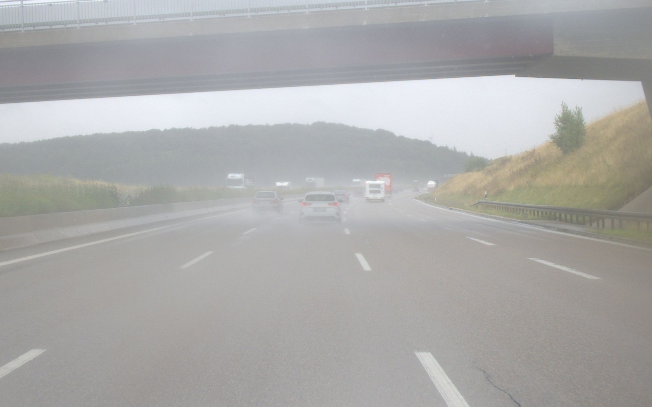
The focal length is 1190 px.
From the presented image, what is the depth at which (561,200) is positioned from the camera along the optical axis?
7354cm

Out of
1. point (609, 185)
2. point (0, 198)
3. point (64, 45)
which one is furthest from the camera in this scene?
point (609, 185)

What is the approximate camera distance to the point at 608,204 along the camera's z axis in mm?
59683

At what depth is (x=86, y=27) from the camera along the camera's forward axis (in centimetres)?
4619

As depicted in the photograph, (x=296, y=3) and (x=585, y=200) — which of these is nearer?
(x=296, y=3)

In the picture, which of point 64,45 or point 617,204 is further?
point 617,204

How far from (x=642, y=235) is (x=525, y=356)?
1122 inches

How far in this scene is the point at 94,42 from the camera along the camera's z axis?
1814 inches

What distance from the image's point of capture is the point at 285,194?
7041 cm

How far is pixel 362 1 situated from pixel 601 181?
1141 inches

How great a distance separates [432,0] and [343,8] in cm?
342

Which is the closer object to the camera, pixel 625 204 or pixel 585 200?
pixel 625 204

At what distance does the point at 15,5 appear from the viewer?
4643cm

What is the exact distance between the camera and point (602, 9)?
4341cm

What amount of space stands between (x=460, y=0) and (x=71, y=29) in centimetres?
1502

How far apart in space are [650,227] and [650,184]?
15929 mm

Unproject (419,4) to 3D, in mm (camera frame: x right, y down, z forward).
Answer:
(3514, -7417, 44534)

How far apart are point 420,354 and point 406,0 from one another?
34783 mm

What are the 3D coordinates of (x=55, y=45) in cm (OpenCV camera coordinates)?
(-1064, -619, 4681)

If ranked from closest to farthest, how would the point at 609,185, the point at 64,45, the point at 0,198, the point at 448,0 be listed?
1. the point at 0,198
2. the point at 448,0
3. the point at 64,45
4. the point at 609,185

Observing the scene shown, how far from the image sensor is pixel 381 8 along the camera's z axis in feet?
147

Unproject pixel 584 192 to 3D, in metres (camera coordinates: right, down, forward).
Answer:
(15.16, -0.62, 69.85)

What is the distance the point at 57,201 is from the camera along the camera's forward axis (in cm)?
3360
